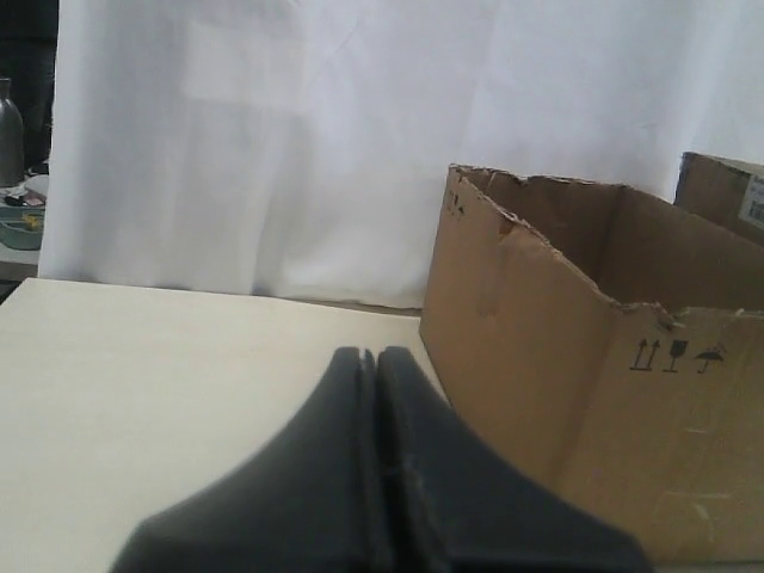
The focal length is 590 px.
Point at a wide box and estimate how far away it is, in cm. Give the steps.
Pixel: (720, 190)
Endpoints: (718, 224), (731, 159)
Size in the image = sqrt((731 - 718)^2 + (224 - 159)^2) = 66 px
True size: about 5.9 cm
Depth = focal length * true size / size in the image = 590 * 5.9 / 66 = 52.7 cm
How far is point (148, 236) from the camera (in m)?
0.639
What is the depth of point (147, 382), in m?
0.506
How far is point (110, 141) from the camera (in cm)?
59.4
